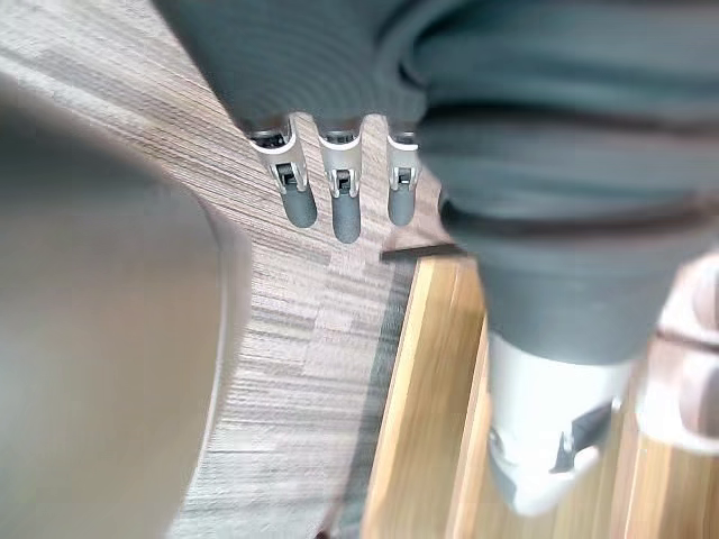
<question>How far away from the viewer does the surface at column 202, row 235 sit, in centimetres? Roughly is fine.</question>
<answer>It's roughly 12 cm from the lens.</answer>
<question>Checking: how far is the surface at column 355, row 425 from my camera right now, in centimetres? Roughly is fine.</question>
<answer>62 cm from the camera.</answer>
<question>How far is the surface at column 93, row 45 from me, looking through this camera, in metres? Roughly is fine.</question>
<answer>0.42 m, roughly.</answer>
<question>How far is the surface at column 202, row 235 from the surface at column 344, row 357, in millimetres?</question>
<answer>Approximately 510 mm.</answer>
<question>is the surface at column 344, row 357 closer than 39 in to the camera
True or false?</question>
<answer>true</answer>
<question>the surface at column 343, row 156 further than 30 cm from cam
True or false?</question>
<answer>false</answer>
